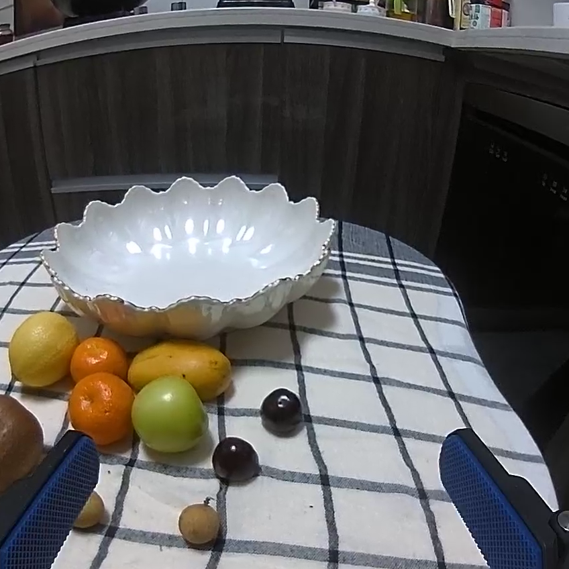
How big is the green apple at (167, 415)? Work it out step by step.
Real size ≈ 4.7 cm
Opposite edges: (156, 379), (180, 452)
Apparent size = √((180 − 156)² + (452 − 379)²) = 77 px
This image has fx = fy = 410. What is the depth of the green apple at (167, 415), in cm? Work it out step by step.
Distance from the camera = focal length × real size ÷ apparent size = 410 × 4.7 ÷ 77 = 25.0 cm
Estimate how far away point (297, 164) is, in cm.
90.1
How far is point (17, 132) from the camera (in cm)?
84.3
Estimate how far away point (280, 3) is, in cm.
83.3
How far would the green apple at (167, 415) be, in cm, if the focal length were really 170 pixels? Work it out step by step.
Distance from the camera = focal length × real size ÷ apparent size = 170 × 4.7 ÷ 77 = 10.4 cm
